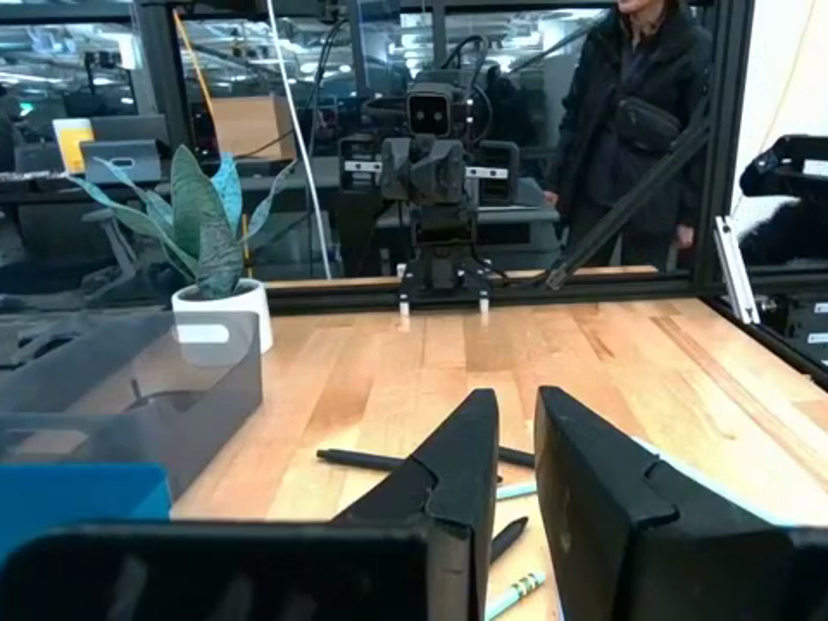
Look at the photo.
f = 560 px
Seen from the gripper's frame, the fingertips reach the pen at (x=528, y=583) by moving 23 mm right, 187 mm down and 140 mm forward.
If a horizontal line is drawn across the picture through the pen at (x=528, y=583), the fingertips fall above it.
